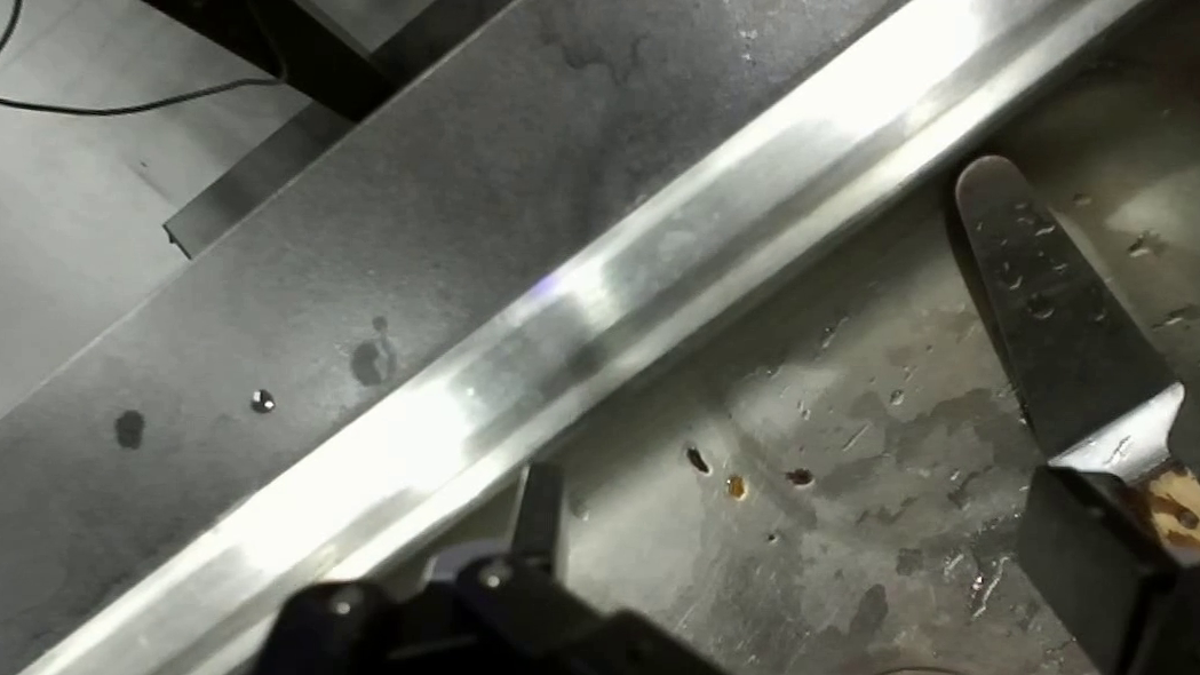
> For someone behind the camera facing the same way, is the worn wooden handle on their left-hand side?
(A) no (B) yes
A
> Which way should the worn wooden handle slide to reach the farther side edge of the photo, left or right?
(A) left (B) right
A
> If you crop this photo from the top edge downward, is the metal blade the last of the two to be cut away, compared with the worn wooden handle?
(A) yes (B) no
B
